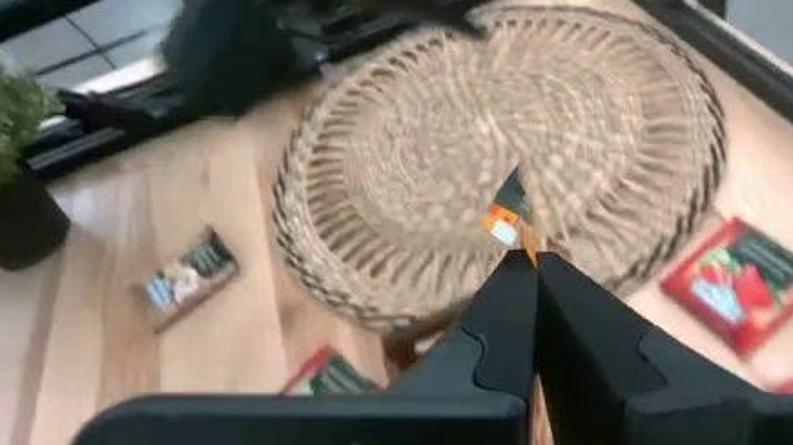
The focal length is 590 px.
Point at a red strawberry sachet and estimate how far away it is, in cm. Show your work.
Position in the image: (742, 283)
Opposite edges: (704, 244), (782, 322)
Size in pixels = √((782 − 704)² + (322 − 244)²) = 110 px
Real size ≈ 6.3 cm
Distance = focal length × real size / size in pixels = 590 × 6.3 / 110 = 33.8 cm
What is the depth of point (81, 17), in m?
0.871
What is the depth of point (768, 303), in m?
0.346
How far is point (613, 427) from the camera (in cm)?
6.2
